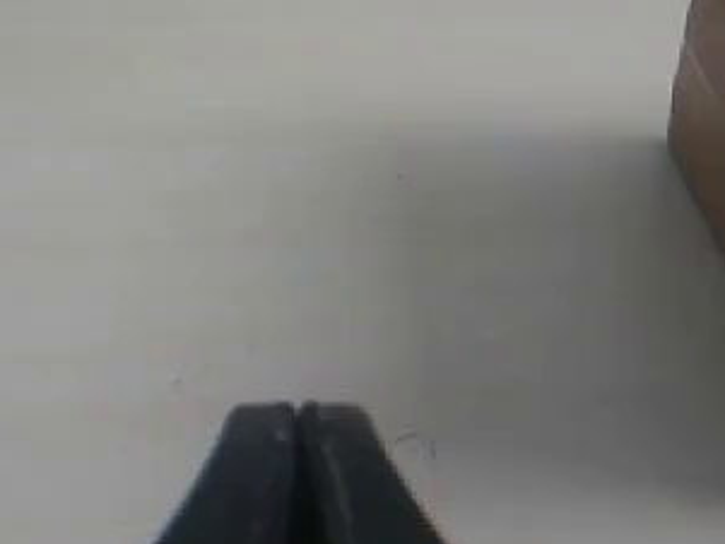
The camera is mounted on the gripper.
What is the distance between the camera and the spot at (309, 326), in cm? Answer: 40.2 centimeters
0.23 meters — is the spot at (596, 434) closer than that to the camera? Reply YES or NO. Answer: NO
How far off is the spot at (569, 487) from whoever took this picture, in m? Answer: 0.352 meters
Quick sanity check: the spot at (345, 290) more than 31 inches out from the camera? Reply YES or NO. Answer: NO
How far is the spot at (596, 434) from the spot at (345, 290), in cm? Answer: 10.0 centimeters
